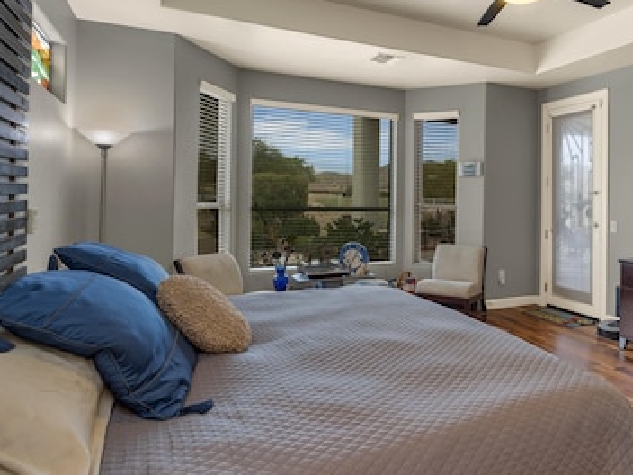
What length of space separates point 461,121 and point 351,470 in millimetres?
4799

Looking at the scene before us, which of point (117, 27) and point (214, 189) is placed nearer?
point (117, 27)

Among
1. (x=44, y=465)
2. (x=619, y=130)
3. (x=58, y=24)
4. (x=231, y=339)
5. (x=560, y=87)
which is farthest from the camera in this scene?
(x=560, y=87)

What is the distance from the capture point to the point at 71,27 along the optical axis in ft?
12.1

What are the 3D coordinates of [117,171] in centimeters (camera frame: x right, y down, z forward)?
(-144, -52, 403)

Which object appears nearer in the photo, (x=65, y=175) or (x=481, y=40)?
(x=65, y=175)

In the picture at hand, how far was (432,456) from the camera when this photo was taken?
47.0 inches

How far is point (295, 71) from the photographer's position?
16.7ft

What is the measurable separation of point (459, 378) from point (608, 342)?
3243mm

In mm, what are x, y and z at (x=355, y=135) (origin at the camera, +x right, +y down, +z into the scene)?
(494, -1217, 5682)

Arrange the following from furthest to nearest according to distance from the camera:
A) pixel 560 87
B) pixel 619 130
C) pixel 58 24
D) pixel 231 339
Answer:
pixel 560 87
pixel 619 130
pixel 58 24
pixel 231 339

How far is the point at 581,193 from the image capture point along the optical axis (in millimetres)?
4715

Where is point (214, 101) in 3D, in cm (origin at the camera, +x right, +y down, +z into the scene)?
(-93, -133, 489)

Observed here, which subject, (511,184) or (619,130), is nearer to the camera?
(619,130)

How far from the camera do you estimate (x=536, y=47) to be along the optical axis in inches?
178

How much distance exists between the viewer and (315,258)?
5575 millimetres

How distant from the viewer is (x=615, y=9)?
3.51 meters

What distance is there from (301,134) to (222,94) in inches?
39.3

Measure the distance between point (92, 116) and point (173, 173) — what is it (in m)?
0.67

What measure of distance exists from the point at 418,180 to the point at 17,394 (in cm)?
497

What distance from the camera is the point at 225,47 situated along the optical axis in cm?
438

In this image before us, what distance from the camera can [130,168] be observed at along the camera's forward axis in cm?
403

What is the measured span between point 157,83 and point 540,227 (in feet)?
13.7
